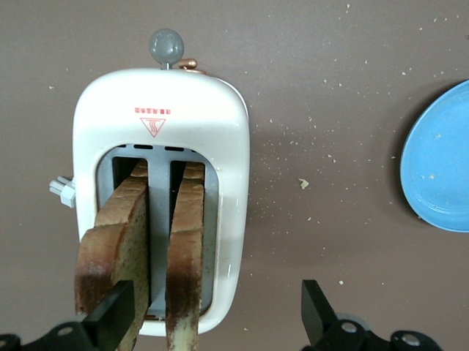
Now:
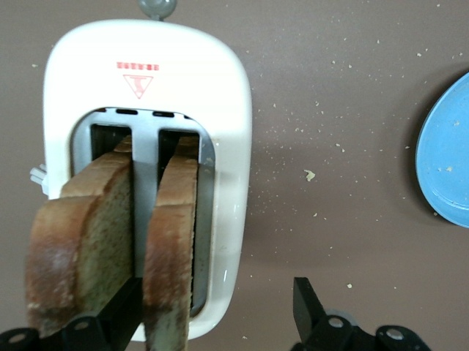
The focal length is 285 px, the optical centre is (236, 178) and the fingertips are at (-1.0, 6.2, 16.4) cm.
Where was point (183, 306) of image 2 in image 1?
[196, 312]
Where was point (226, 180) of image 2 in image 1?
[227, 203]
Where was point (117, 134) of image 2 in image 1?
[133, 161]
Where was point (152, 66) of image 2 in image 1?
[164, 111]
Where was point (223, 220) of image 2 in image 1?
[225, 236]
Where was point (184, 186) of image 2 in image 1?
[194, 213]
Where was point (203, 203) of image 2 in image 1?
[208, 221]
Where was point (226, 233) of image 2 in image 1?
[228, 246]
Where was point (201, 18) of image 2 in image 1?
[202, 43]
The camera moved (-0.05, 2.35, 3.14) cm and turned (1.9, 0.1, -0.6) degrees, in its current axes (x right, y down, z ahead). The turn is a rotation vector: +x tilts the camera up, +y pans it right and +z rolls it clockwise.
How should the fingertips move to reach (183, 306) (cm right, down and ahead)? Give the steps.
In image 1: (196, 312)
Lens distortion: small
Without the rotation = (196, 312) rotated by (-1.9, -0.1, 0.6) degrees = (193, 323)
Disparity in y = 323 - 306 = 17 px
Pixels from centre = 323 - 178 = 145 px
Depth = (focal length · move down - pixels from centre · move ahead) / disparity = (285 · 2.35 - 145 · 3.14) / 17 = (669.75 - 455.3) / 17 = 214.45 / 17 = 12.6 cm
Right of the camera = (x - centre x) · depth / focal length = (183 - 236) · 12.6 / 285 = -2.3 cm
Down from the camera = (y - centre y) · depth / focal length = (306 - 178) · 12.6 / 285 = 5.7 cm
Offset = (right, down, depth) - fingertips = (-2.3, 5.7, 12.6) - (-1.0, 6.2, 16.4) = (-1.3, -0.5, -3.8) cm
Would the fingertips close on that exact spot? maybe
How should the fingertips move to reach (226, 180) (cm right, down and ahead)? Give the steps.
In image 1: (227, 203)
Lens distortion: small
Without the rotation = (227, 203) rotated by (-1.9, -0.1, 0.6) degrees = (226, 212)
Disparity in y = 212 - 180 = 32 px
Pixels from centre = 212 - 178 = 34 px
Depth = (focal length · move down - pixels from centre · move ahead) / disparity = (285 · 2.35 - 34 · 3.14) / 32 = (669.75 - 106.76) / 32 = 562.99 / 32 = 17.6 cm
Right of the camera = (x - centre x) · depth / focal length = (226 - 236) · 17.6 / 285 = -0.6 cm
Down from the camera = (y - centre y) · depth / focal length = (180 - 178) · 17.6 / 285 = 0.1 cm
Offset = (right, down, depth) - fingertips = (-0.6, 0.1, 17.6) - (-1.0, 6.2, 16.4) = (0.4, -6.1, 1.2) cm
Would the fingertips close on that exact spot? no
